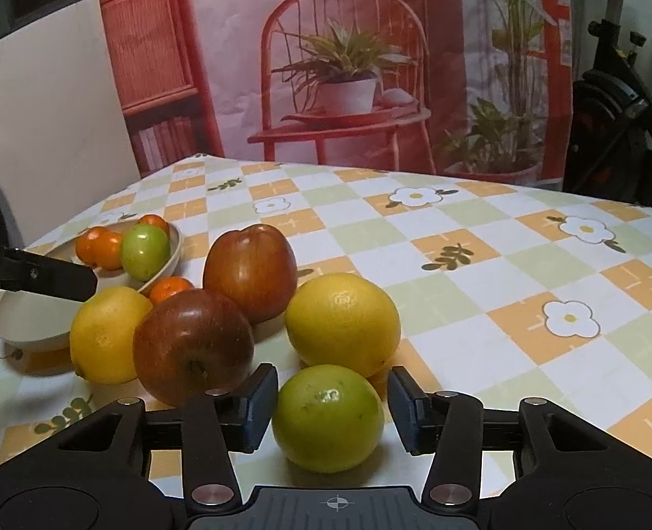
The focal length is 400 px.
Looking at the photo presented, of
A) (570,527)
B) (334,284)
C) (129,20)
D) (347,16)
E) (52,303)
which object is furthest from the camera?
(347,16)

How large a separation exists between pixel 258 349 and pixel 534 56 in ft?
3.730

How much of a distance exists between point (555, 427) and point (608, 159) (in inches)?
51.57

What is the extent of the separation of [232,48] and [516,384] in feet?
2.861

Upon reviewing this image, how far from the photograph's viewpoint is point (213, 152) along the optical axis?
899mm

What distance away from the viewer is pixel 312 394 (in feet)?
0.432

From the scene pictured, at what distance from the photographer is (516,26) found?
881mm

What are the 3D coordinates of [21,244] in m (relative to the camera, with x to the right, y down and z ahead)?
(-1.094, -0.087, 1.154)

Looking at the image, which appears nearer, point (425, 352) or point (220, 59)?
point (425, 352)

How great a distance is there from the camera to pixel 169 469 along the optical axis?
0.171 meters

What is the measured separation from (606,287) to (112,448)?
305 millimetres

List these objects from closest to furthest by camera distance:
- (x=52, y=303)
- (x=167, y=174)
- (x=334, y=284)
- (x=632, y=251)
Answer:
(x=334, y=284) → (x=632, y=251) → (x=52, y=303) → (x=167, y=174)

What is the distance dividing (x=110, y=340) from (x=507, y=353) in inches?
8.85

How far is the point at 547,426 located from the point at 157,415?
91 mm

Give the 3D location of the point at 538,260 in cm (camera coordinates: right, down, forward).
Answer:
(16.5, -0.5, 28.5)

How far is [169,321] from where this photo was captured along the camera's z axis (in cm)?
18.3

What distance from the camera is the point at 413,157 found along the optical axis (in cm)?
102.5

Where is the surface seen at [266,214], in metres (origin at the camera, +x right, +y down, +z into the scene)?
(-0.063, -0.053, 0.420)

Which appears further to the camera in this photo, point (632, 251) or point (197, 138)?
point (197, 138)

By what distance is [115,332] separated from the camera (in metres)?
0.203

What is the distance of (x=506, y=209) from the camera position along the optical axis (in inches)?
14.55

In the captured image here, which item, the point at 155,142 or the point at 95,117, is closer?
the point at 155,142

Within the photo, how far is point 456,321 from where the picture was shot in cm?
24.0
